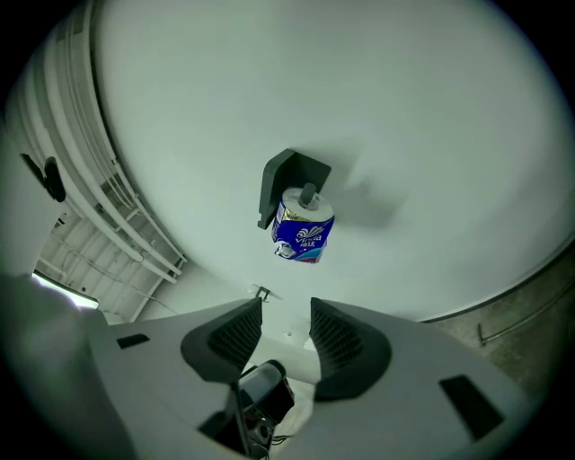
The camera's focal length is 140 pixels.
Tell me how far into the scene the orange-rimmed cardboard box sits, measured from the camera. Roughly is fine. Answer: not in frame
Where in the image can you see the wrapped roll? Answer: (x=305, y=228)
